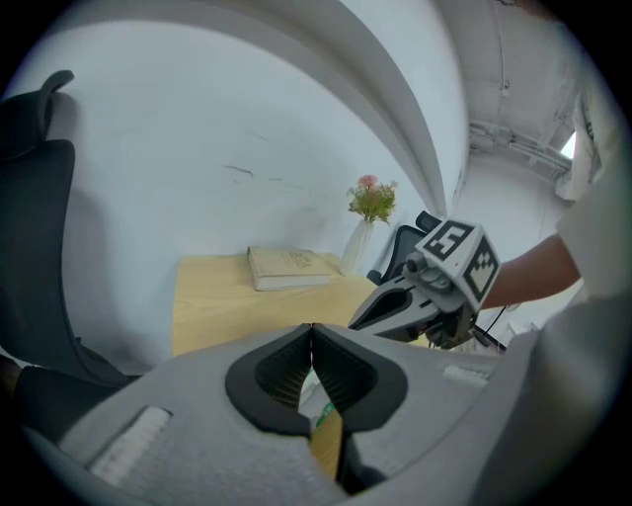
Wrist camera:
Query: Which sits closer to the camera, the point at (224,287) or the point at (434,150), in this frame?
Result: point at (224,287)
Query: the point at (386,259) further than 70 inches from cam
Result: no
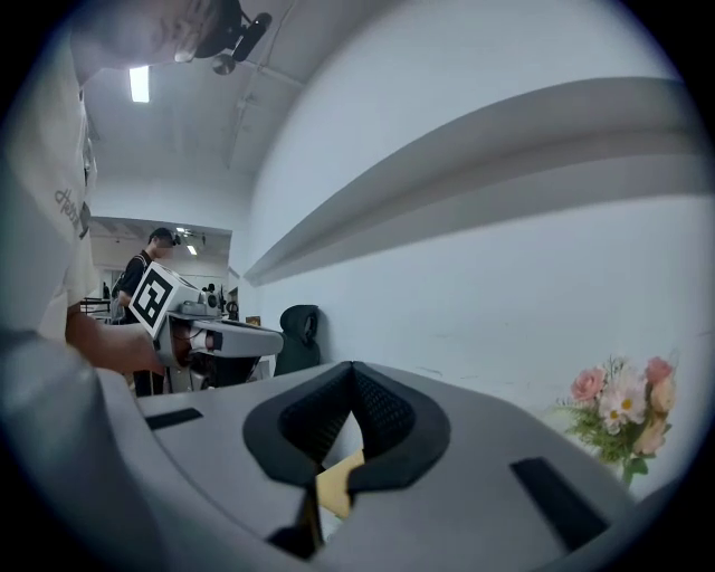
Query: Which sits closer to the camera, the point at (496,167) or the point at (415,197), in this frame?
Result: point at (496,167)
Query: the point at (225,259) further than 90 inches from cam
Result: yes
